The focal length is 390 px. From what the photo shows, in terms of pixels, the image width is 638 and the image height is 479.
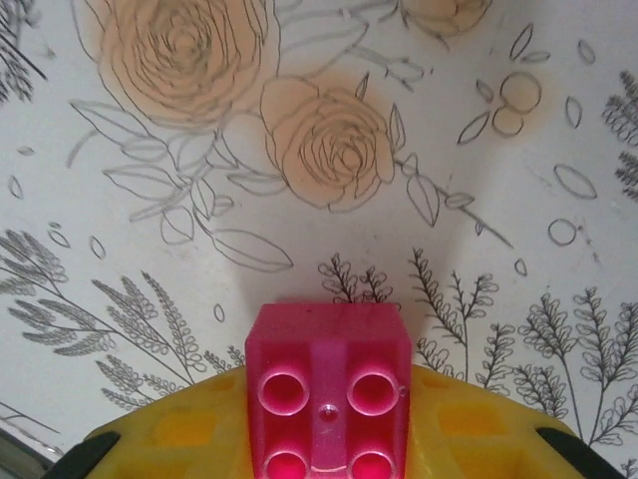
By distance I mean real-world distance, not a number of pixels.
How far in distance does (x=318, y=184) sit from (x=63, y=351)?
81mm

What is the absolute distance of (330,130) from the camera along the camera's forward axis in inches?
3.41

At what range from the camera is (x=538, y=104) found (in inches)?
3.24

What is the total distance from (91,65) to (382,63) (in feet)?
0.217

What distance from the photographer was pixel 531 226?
0.284 ft

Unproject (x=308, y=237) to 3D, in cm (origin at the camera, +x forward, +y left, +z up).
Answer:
(9.1, 0.3, 0.1)

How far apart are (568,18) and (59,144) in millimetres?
117

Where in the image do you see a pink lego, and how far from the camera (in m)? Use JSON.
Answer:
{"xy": [329, 385], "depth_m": 0.077}

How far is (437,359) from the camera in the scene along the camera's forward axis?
3.69 inches

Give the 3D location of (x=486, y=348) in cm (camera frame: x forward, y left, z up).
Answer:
(9.2, -3.9, -2.6)

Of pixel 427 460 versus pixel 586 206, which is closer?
pixel 427 460

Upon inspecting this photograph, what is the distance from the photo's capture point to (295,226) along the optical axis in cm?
9.1

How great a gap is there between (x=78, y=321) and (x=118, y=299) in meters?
0.013

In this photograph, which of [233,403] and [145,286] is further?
[145,286]

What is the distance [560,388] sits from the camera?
9.2cm

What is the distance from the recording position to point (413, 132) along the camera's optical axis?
3.36 inches

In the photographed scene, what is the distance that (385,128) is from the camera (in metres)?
0.086
